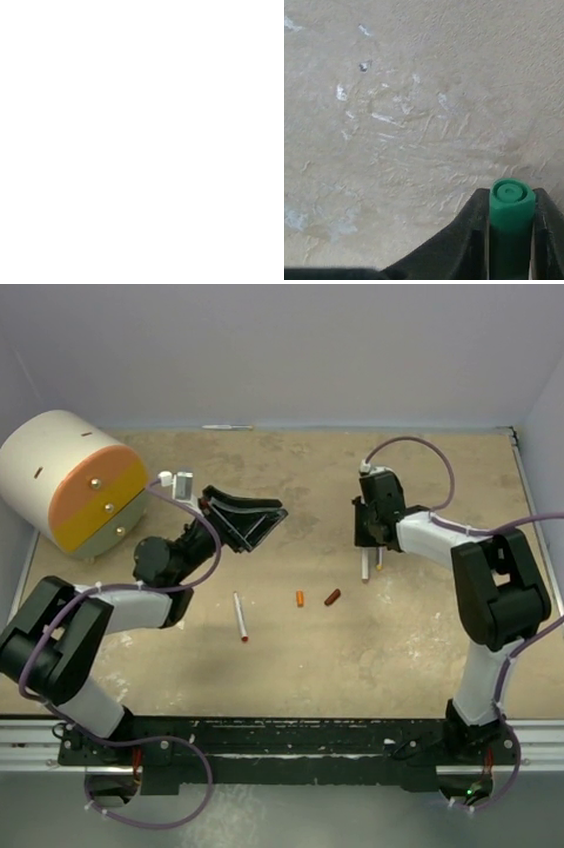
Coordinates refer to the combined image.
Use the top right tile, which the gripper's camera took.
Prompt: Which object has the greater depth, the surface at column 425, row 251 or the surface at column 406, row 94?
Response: the surface at column 406, row 94

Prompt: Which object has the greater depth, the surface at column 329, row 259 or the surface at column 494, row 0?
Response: the surface at column 329, row 259

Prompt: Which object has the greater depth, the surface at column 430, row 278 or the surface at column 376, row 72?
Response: the surface at column 376, row 72

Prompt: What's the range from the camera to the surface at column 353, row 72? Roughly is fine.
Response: 17 centimetres

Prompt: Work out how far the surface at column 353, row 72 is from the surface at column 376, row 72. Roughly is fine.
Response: 1 centimetre

